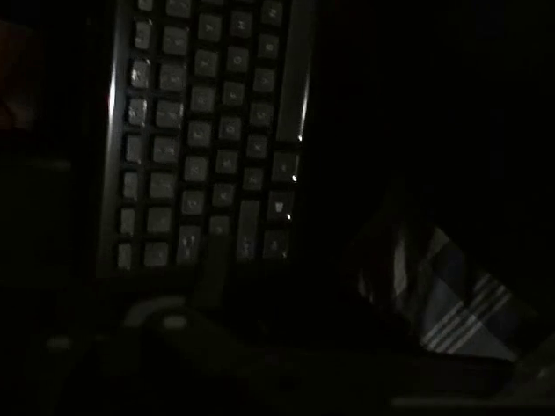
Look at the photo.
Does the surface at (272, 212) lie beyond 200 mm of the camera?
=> yes
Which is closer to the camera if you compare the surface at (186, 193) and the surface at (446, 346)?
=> surface at (186, 193)
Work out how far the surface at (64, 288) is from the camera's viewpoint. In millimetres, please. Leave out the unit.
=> 360
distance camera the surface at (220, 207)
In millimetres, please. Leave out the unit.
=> 369
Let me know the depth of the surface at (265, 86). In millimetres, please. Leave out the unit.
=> 367
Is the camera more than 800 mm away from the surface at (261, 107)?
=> no
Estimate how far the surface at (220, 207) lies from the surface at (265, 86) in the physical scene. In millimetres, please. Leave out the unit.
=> 74
